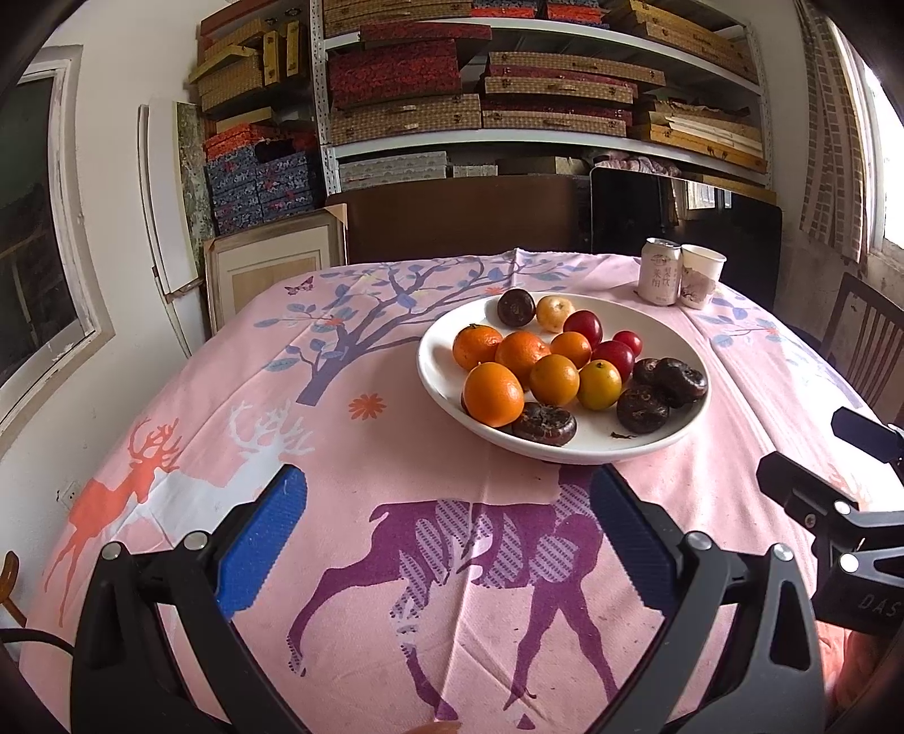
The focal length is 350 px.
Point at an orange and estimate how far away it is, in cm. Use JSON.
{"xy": [491, 396], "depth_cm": 20.5}
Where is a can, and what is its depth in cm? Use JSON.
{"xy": [660, 256], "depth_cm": 39.7}
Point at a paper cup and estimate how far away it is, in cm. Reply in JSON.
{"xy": [701, 266], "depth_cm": 37.5}
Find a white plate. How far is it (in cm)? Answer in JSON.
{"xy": [613, 319], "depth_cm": 35.5}
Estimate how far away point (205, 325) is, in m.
1.255
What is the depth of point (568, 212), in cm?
107.5
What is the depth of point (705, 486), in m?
0.183
